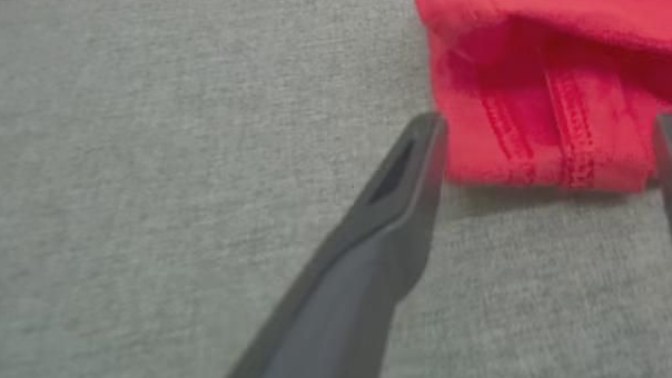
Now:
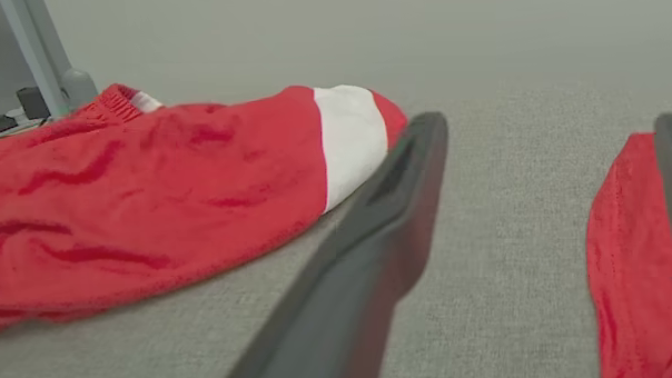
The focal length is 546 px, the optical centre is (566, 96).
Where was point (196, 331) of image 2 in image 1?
out of view
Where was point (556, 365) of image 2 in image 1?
[281, 260]
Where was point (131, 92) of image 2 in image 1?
out of view
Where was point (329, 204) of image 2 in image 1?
out of view
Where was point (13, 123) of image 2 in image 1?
out of view
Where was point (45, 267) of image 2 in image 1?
out of view
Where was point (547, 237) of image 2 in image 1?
[287, 45]
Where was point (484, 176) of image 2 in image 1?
out of view
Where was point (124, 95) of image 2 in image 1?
out of view
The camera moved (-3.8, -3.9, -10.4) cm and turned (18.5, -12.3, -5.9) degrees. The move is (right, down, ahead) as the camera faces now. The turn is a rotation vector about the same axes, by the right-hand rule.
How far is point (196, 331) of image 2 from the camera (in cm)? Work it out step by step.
Match in image 1: out of view, so can't triangulate
Depth by eye ≈ 23.4 cm
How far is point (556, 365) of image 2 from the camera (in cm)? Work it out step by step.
Match in image 1: (281, 260)
Lens distortion: small
Corrected for the turn = (281, 260) rotated by (-18.5, 12.3, 5.9) degrees = (362, 425)
Shift in x = 362 - 556 = -194 px
Pixels from centre = 362 - 566 = -204 px
Depth = (focal length * move right - pixels from centre * move ahead) / shift = (546 * (-3.8) - (-204) * (-10.4)) / (-194) = (-2074.8 - 2121.6) / (-194) = -4196.4 / (-194) = 21.6 cm
